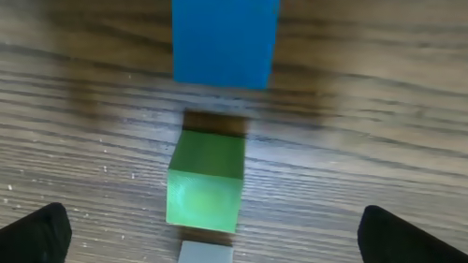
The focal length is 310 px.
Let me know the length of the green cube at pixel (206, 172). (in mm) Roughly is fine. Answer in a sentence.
The longest visible dimension of the green cube at pixel (206, 172) is 35 mm.
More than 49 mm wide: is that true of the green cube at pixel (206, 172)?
no
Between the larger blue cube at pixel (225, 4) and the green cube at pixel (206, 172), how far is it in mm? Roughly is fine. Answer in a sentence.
Going straight from the green cube at pixel (206, 172) to the larger blue cube at pixel (225, 4) covers 53 mm.
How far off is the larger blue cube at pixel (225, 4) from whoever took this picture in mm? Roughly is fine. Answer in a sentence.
The distance from the camera to the larger blue cube at pixel (225, 4) is 75 mm.
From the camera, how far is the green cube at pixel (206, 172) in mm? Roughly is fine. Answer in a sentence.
From the lens, the green cube at pixel (206, 172) is about 102 mm away.
